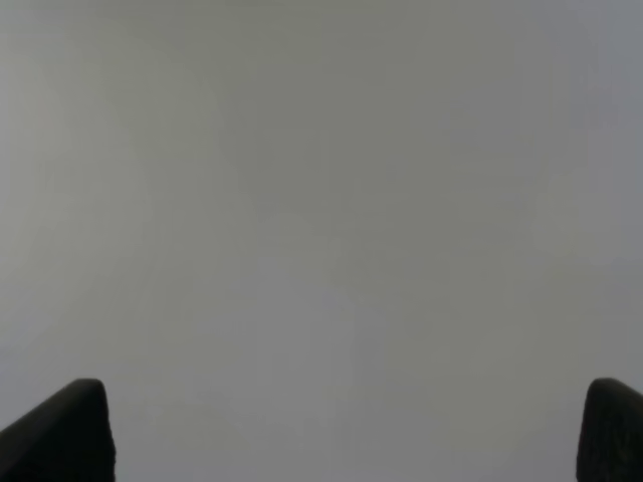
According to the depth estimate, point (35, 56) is 31.2 cm from the camera.
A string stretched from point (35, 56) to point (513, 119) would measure 26.1 cm.
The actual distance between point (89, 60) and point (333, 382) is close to 21.3 cm.
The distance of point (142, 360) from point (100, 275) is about 4.9 cm.
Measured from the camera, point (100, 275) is 31.5 cm away.
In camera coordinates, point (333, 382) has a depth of 33.9 cm.
